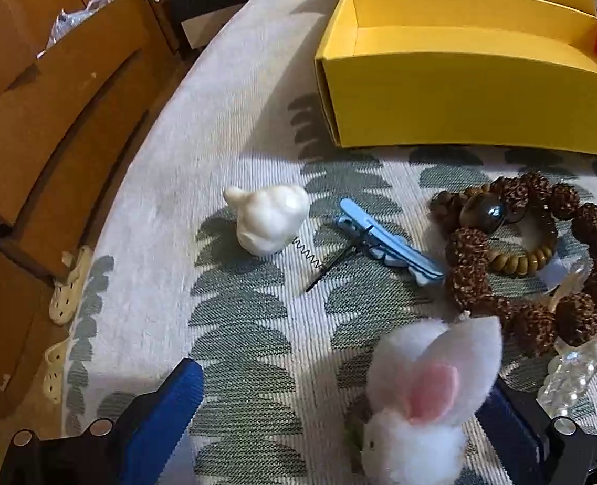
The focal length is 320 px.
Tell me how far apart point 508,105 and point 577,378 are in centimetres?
12.8

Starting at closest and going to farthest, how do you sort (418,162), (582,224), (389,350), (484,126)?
(389,350) → (582,224) → (484,126) → (418,162)

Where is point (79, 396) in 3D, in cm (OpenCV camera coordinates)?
(-12.6, 8.1, 13.6)

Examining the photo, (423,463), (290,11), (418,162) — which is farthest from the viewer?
(290,11)

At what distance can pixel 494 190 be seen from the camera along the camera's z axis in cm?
13.0

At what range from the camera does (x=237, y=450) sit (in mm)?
103

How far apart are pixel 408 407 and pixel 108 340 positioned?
0.158m

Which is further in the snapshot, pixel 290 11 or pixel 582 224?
pixel 290 11

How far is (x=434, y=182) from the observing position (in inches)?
6.37

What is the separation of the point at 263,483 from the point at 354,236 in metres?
0.114

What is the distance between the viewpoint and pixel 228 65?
0.301 m

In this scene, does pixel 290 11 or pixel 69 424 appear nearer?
pixel 69 424

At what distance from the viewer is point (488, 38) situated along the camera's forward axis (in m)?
0.249

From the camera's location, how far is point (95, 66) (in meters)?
0.686

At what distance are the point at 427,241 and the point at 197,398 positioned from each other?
119 mm

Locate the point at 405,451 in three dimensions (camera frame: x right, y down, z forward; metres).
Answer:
(0.024, 0.049, 0.062)

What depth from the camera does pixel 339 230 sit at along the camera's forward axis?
0.502 ft

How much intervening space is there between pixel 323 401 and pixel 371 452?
1.68 inches

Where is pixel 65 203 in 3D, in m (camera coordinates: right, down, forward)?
(-0.611, -0.113, 0.688)

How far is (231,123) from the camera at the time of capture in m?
0.225

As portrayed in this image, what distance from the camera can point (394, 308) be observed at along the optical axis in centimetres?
12.8

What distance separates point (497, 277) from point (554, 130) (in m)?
0.091
